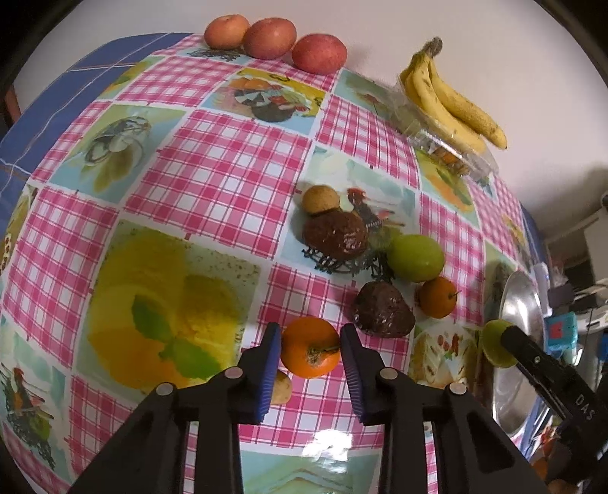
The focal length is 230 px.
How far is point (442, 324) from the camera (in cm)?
19.1
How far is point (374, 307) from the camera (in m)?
0.14
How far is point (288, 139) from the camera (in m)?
0.19
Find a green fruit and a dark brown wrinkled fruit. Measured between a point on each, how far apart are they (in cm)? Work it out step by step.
Green fruit: at (417, 258), depth: about 16.0 cm
Dark brown wrinkled fruit: at (380, 312), depth: about 13.9 cm
Gap in the image plane: about 5.0 cm
Depth gap = 16.0 - 13.9 = 2.1 cm
Distance = sqrt(gap in the image plane^2 + depth gap^2) = sqrt(5.0^2 + 2.1^2) = 5.4 cm
